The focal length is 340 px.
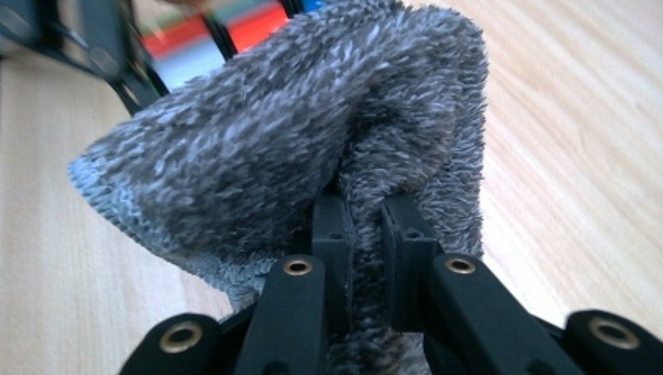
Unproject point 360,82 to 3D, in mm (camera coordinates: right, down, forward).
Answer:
(7, -26, 85)

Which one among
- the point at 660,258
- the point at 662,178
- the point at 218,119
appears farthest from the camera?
the point at 662,178

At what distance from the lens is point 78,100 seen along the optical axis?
224mm

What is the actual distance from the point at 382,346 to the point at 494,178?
0.527ft

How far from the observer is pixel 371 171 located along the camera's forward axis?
9.5 cm

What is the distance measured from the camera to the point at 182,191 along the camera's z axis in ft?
0.246

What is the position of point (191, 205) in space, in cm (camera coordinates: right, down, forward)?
(-3.2, 0.4, 7.7)

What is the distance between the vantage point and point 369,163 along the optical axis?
95 millimetres

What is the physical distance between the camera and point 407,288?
3.01 inches

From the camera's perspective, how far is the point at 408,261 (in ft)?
0.246

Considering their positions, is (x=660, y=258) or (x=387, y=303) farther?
(x=660, y=258)

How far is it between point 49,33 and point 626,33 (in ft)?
1.328

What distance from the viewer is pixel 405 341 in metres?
0.088

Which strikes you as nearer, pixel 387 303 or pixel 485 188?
pixel 387 303

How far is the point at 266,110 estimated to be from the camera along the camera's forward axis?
0.080m

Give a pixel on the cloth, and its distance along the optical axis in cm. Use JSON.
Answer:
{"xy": [274, 157], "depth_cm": 8.1}

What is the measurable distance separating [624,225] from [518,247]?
0.071 metres

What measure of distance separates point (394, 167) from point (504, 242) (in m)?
0.130
